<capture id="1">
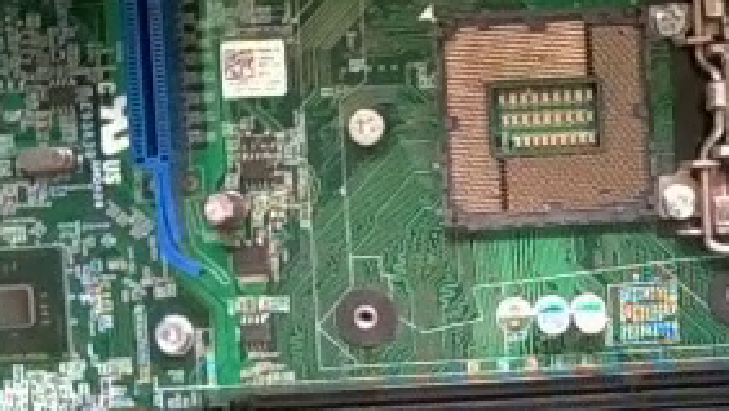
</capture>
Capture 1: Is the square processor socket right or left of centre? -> Right
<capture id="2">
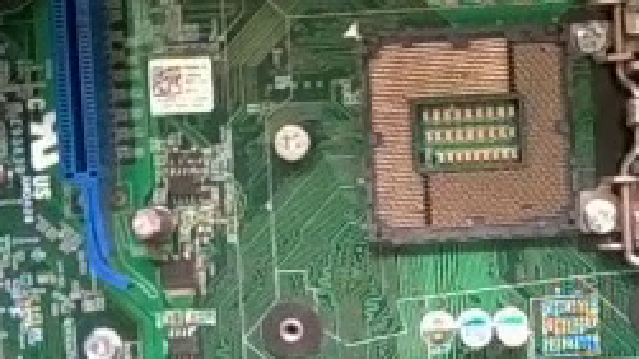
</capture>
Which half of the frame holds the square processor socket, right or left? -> Right
